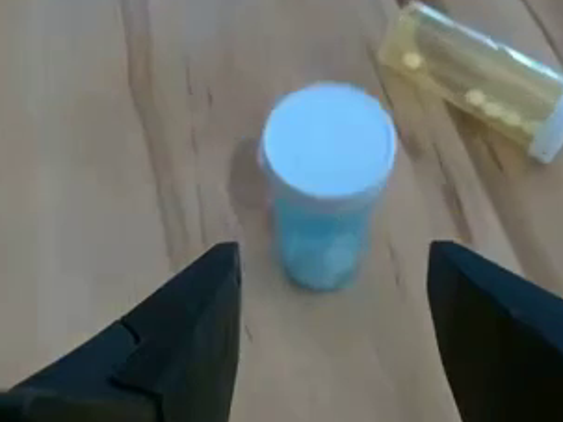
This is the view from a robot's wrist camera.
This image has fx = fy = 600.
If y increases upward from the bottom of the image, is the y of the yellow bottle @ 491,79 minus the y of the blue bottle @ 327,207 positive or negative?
positive
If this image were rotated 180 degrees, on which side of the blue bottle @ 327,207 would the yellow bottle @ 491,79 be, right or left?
left
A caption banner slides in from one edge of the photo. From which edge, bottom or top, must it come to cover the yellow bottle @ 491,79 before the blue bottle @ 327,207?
top
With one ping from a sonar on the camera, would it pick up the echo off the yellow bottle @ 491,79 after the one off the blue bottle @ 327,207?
yes
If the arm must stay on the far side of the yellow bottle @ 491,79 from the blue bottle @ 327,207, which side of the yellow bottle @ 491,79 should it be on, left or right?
right
